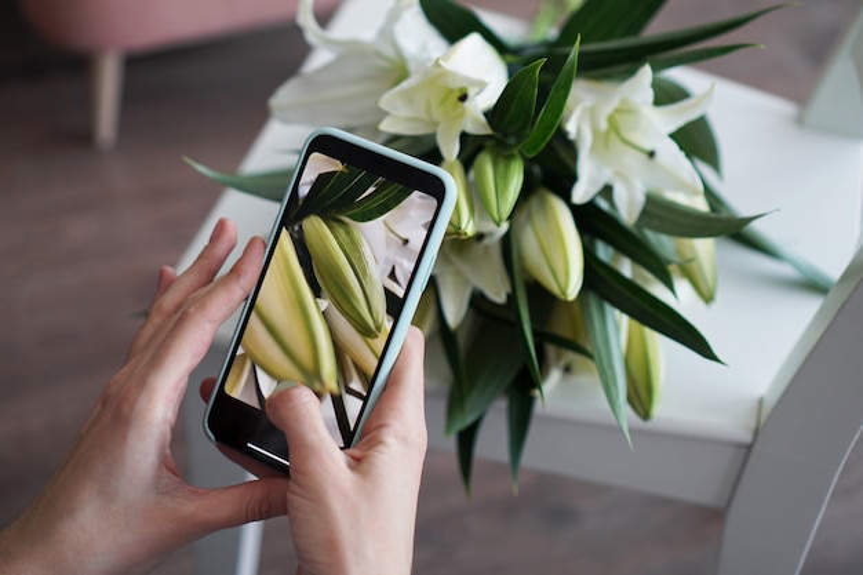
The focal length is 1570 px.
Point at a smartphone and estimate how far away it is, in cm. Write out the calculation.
Pixel: (331, 291)
Edge pixels: (254, 457), (397, 153)
Apparent size = sqrt((397 - 254)**2 + (457 - 153)**2) = 336 px
True size ~ 14.0 cm
Depth = focal length * true size / apparent size = 1570 * 14.0 / 336 = 65.4 cm
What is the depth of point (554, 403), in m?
0.736
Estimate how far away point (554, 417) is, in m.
0.739
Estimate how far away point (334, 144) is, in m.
0.651
